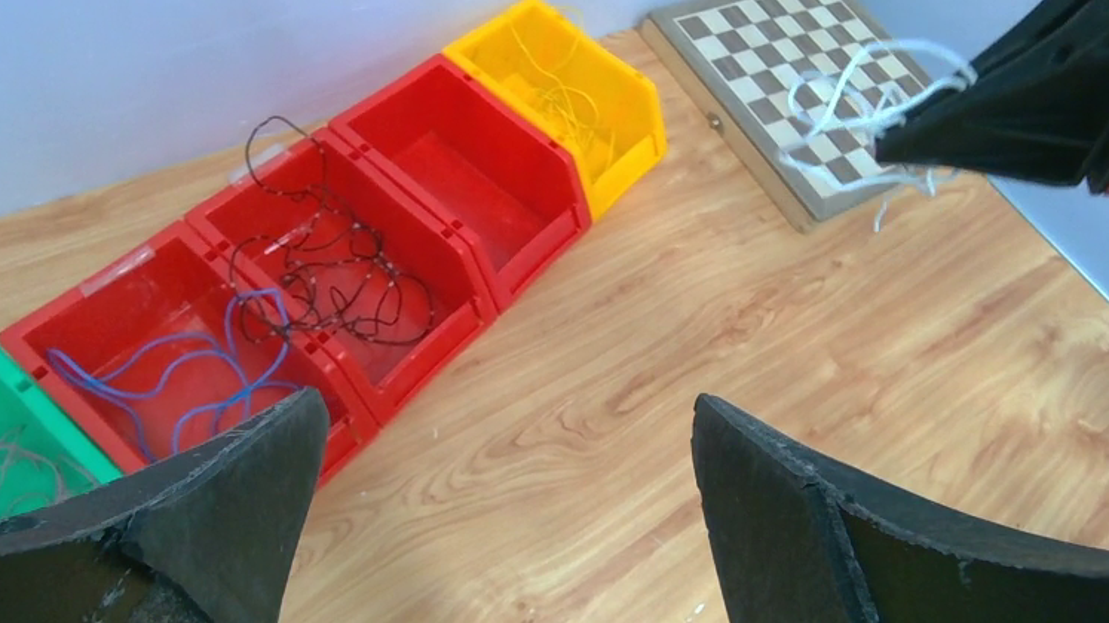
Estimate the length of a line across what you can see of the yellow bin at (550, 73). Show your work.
Physical size ≈ 18.3 cm
Edge pixels: (500, 15), (643, 173)
Size in the image = sqrt((643 - 500)^2 + (173 - 15)^2) = 213 px
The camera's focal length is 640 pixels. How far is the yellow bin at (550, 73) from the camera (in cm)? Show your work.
Depth = focal length * physical size / size in the image = 640 * 18.3 / 213 = 55.0 cm
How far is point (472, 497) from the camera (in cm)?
44.4
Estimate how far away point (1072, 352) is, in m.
0.621
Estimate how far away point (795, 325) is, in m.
0.566
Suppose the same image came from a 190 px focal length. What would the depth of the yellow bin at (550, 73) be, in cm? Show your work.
Depth = focal length * physical size / size in the image = 190 * 18.3 / 213 = 16.3 cm
